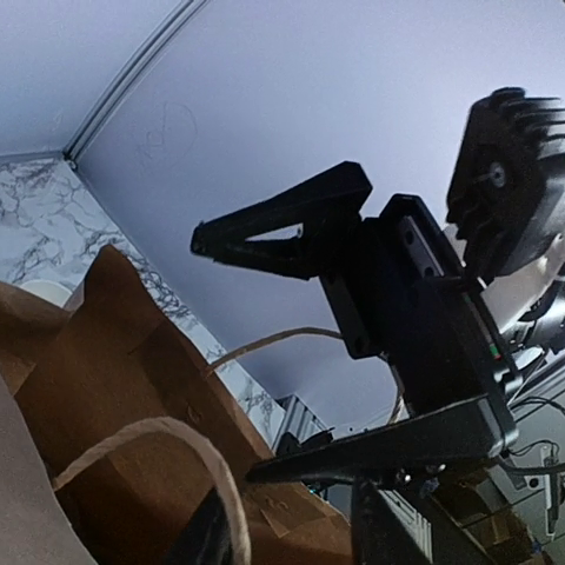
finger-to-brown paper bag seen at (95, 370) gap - 18.9 cm
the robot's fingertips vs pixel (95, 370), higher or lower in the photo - lower
